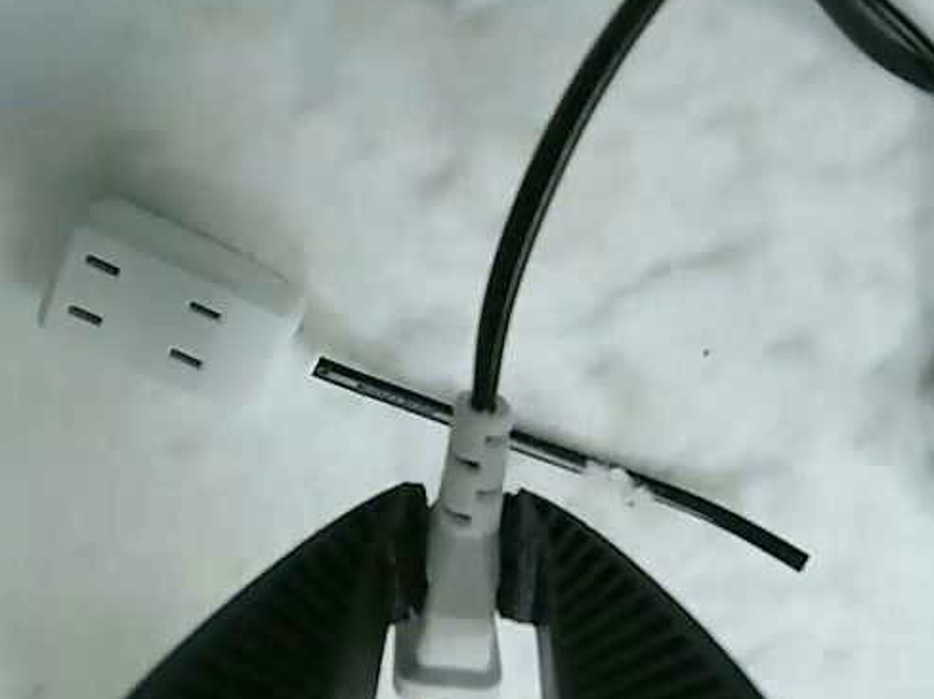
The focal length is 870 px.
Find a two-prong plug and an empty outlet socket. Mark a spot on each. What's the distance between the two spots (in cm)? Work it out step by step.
Two-prong plug: at (451, 598), depth ~ 12.6 cm
Empty outlet socket: at (169, 298), depth ~ 19.3 cm
Gap across the image ~ 8.2 cm
Depth gap = 19.3 - 12.6 = 6.7 cm
Distance = sqrt(gap across the image**2 + depth gap**2) = sqrt(8.2**2 + 6.7**2) = 10.6 cm
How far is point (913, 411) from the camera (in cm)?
21.3
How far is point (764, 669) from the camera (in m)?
0.242
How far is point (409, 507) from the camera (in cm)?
13.0
